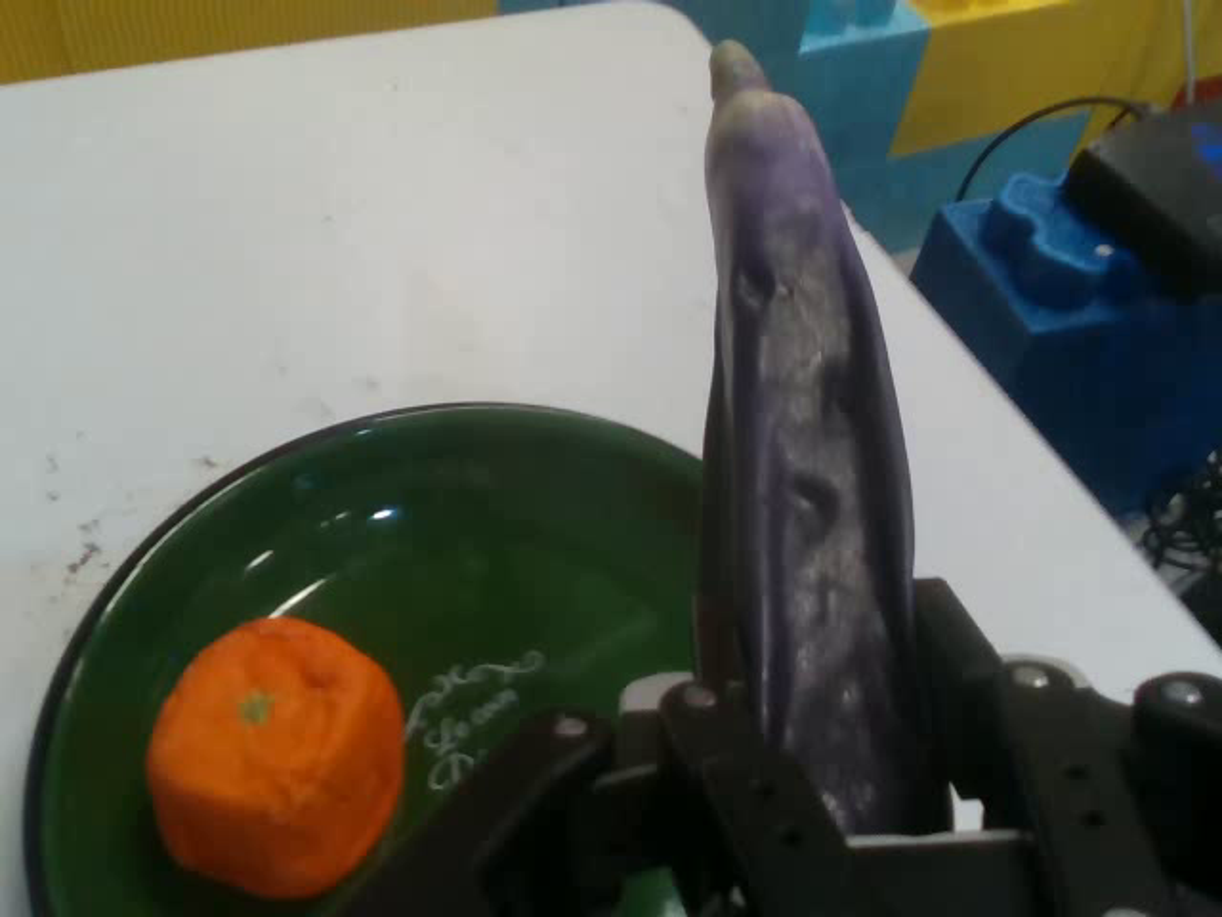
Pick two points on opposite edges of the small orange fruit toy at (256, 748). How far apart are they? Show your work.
Actual size ≈ 7.0 cm
Edge pixels: (161, 712), (396, 802)
Size in pixels = √((396 - 161)² + (802 - 712)²) = 252 px
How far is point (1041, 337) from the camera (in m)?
0.89
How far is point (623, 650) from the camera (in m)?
0.36
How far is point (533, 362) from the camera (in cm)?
44.1
